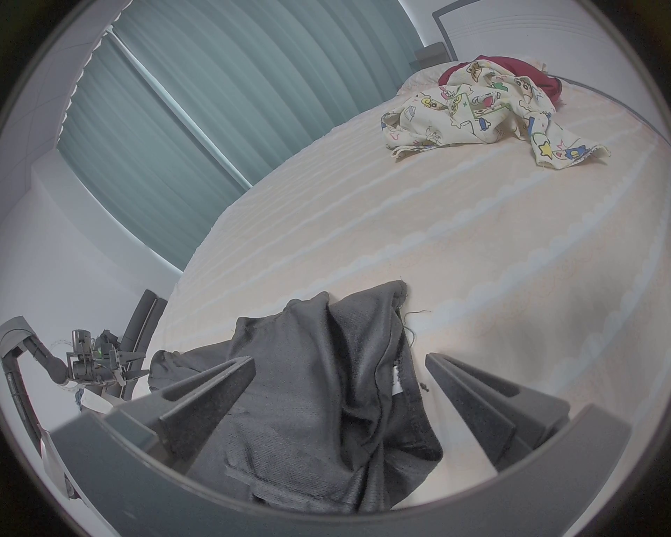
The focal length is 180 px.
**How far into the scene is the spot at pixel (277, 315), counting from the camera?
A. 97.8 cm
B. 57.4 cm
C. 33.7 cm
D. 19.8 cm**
D

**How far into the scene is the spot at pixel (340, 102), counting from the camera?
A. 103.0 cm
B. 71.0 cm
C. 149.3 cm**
A

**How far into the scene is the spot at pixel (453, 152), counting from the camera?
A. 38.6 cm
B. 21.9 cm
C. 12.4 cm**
B

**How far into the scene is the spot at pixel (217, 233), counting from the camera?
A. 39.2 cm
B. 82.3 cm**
B

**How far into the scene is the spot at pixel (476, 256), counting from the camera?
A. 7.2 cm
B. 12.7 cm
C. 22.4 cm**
B

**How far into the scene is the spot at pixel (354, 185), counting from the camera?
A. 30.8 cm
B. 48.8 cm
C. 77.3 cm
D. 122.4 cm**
A

